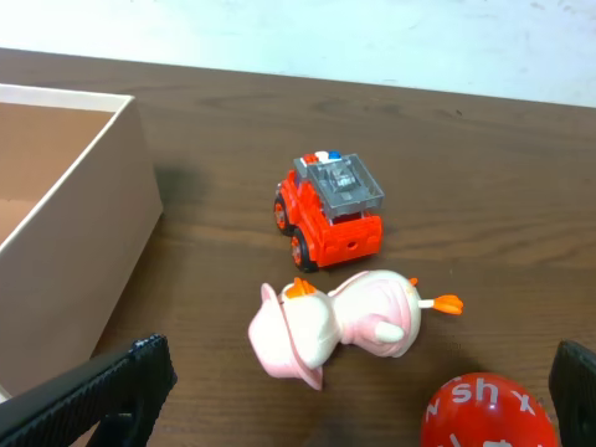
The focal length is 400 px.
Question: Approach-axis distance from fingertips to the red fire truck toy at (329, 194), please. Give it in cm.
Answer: About 17.8 cm, forward only.

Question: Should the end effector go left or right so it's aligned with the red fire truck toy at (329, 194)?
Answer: I'd say left.

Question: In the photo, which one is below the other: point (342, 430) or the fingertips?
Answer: In the photo, point (342, 430) is below the fingertips.

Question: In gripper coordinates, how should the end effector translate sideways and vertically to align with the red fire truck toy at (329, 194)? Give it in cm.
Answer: The gripper should go 1.8 cm to the left and 2.3 cm down.

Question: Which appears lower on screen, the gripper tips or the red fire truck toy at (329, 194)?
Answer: In the photo, the gripper tips appear lower than the red fire truck toy at (329, 194).

